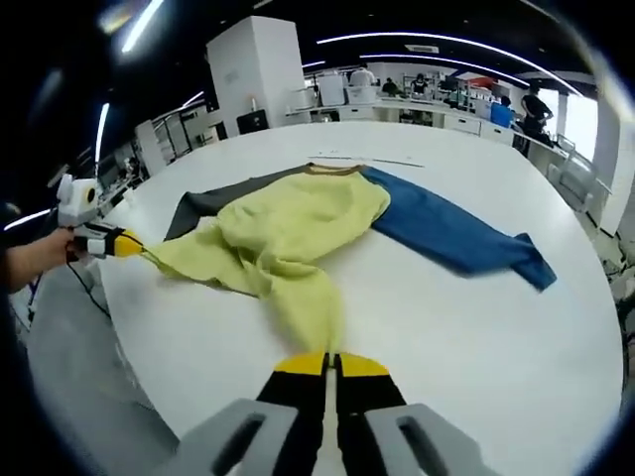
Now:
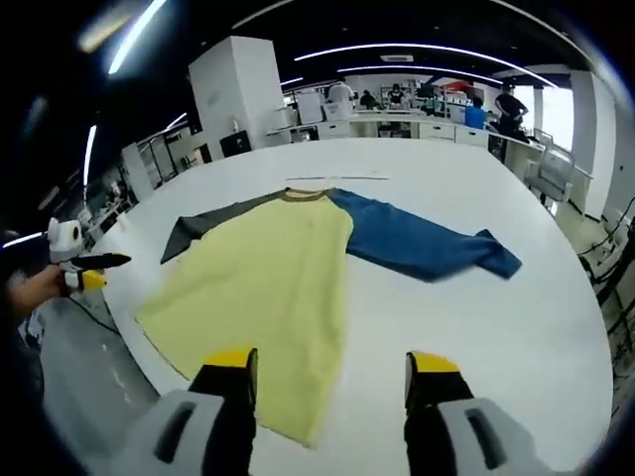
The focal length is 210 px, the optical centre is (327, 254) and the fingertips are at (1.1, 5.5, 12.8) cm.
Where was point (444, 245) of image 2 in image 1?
[481, 240]
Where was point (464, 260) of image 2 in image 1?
[501, 260]
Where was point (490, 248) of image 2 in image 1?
[528, 254]
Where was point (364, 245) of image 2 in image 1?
[397, 226]
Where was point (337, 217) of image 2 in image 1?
[371, 193]
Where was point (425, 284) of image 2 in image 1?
[458, 278]
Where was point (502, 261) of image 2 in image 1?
[539, 270]
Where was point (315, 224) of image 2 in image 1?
[345, 198]
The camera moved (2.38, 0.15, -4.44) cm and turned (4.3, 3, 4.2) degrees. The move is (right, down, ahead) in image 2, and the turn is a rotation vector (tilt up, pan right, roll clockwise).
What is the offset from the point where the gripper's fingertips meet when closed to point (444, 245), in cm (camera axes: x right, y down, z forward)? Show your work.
Same point in image 1: (481, 240)
Lens distortion: too large to triangulate
Estimated depth: about 25.6 cm
Right of the camera: about 16.0 cm
Down from the camera: about -1.3 cm
Offset = (right, down, depth) - fingertips = (16.0, -1.3, 25.6) - (1.1, 5.5, 12.8) = (14.9, -6.8, 12.8) cm
Would closing now pinch that exact spot? no
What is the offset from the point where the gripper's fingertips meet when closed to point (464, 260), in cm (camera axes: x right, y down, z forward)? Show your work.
Same point in image 1: (501, 260)
Lens distortion: too large to triangulate
Estimated depth: about 23.0 cm
Right of the camera: about 17.9 cm
Down from the camera: about 0.7 cm
Offset = (right, down, depth) - fingertips = (17.9, 0.7, 23.0) - (1.1, 5.5, 12.8) = (16.8, -4.8, 10.2) cm
Would closing now pinch that exact spot? no
